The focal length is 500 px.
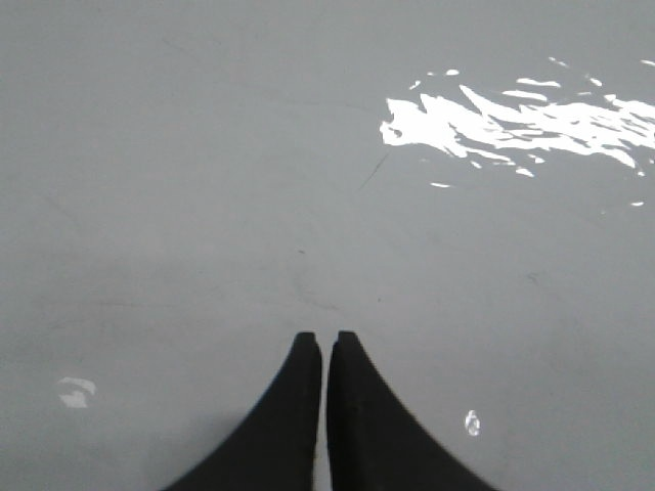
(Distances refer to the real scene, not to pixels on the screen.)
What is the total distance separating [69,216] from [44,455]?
0.08 metres

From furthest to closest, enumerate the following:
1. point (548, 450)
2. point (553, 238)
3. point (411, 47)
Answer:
point (411, 47) → point (553, 238) → point (548, 450)

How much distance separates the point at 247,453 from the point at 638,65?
20.5 cm

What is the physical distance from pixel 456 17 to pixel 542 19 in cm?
3.4

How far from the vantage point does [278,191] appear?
181mm

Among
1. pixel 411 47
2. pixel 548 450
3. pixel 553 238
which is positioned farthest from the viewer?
pixel 411 47

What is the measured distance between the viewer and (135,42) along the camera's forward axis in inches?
7.75

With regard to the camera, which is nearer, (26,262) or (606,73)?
(26,262)

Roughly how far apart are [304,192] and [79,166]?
0.08 meters

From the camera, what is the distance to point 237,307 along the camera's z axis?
0.553 feet

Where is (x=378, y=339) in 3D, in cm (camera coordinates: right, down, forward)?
(1.6, 3.7, 16.6)

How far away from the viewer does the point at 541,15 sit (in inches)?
7.92

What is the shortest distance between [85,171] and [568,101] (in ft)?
0.59

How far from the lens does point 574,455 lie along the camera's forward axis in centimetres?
15.2

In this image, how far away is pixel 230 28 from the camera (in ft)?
0.65

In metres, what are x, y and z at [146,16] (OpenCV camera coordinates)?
(-0.071, -0.082, 0.200)

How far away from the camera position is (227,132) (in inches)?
7.36

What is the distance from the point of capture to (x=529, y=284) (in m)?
0.17

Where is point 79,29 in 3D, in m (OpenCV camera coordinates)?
(-0.097, -0.076, 0.198)

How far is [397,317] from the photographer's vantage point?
16.8cm

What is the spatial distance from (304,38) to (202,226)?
84 millimetres

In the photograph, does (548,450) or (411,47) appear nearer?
(548,450)

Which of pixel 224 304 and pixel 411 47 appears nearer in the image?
pixel 224 304
